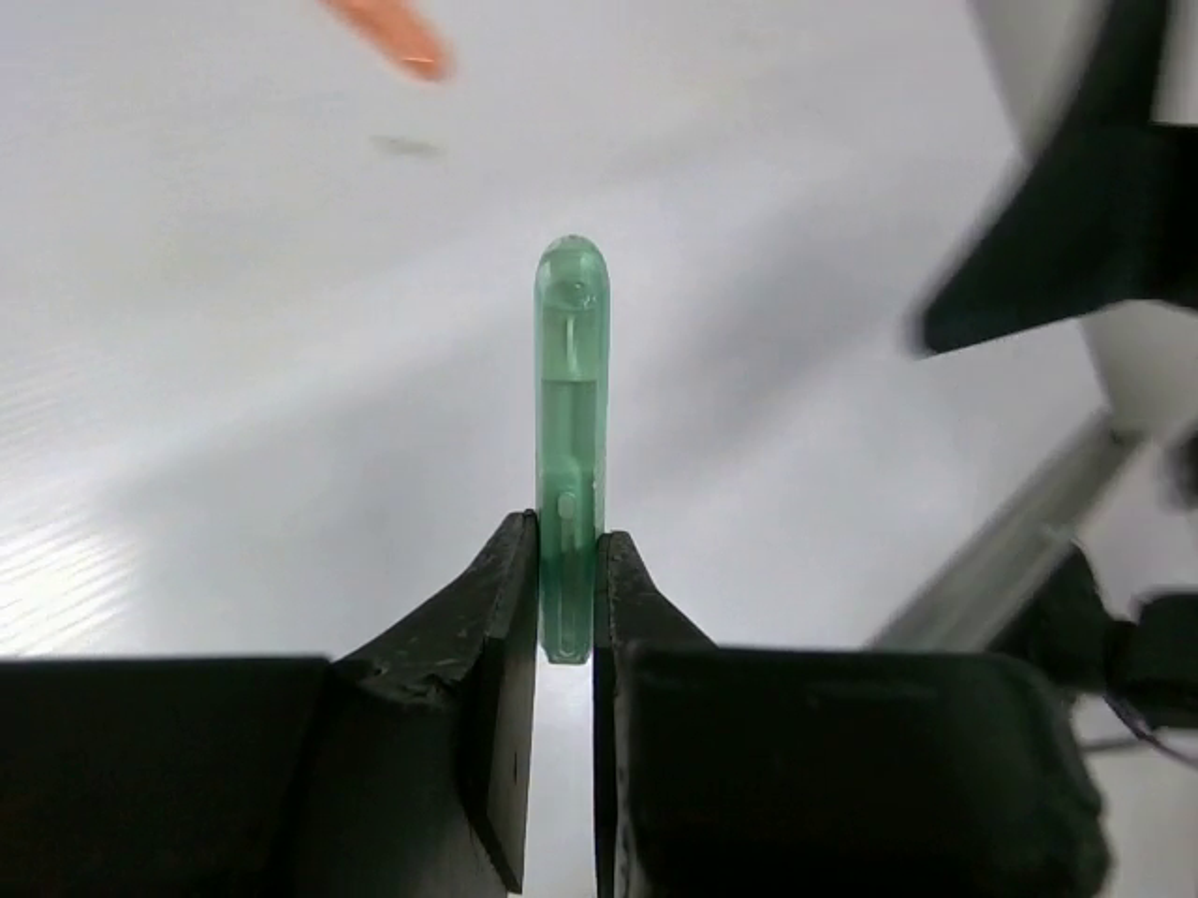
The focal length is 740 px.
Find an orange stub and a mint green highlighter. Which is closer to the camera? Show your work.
Orange stub: at (394, 27), depth ≈ 35.6 cm
Mint green highlighter: at (571, 272), depth ≈ 12.1 cm
Comparison: 12.1 < 35.6
Answer: mint green highlighter
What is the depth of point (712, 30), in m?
0.47
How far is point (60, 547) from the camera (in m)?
0.27
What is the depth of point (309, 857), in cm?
3.9
